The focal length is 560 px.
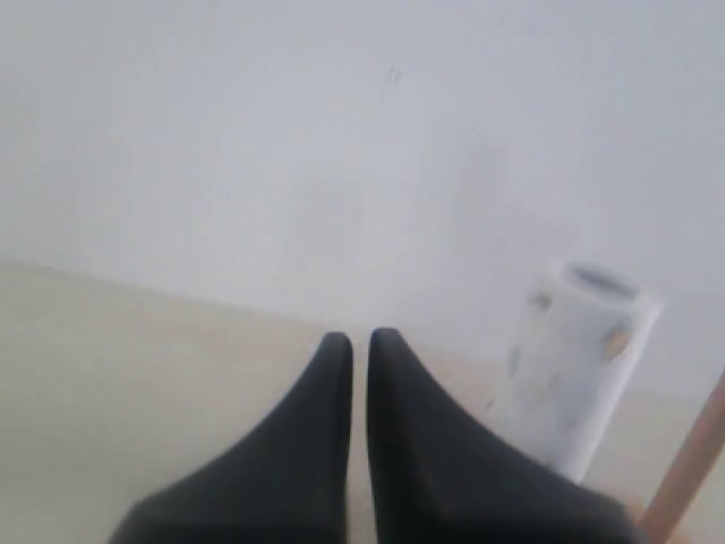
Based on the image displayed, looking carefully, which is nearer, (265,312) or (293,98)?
(293,98)

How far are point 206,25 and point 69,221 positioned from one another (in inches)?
11.29

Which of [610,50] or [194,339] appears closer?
[610,50]

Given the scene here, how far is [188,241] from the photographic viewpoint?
690 mm

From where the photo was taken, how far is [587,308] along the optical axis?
362 mm

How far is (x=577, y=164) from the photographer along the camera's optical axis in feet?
2.091

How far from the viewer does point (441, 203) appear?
0.676m

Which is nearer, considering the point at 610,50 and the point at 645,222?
the point at 610,50

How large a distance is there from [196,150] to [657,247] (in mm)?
559

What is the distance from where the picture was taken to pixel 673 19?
572mm

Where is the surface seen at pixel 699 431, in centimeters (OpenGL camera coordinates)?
(27.5, -14.9, -45.6)

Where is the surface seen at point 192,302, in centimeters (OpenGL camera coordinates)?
(-21.6, -7.1, -71.7)

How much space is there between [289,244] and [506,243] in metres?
0.271

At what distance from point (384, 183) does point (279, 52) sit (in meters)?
0.186

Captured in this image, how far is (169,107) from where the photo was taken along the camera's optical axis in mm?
635

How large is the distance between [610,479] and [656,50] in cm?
46.5

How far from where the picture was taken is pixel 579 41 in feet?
1.928

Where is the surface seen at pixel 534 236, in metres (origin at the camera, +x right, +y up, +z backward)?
(0.214, 0.013, -0.689)

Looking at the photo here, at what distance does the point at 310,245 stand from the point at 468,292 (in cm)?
21.3

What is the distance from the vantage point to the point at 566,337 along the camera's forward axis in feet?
1.216

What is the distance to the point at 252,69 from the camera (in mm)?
618
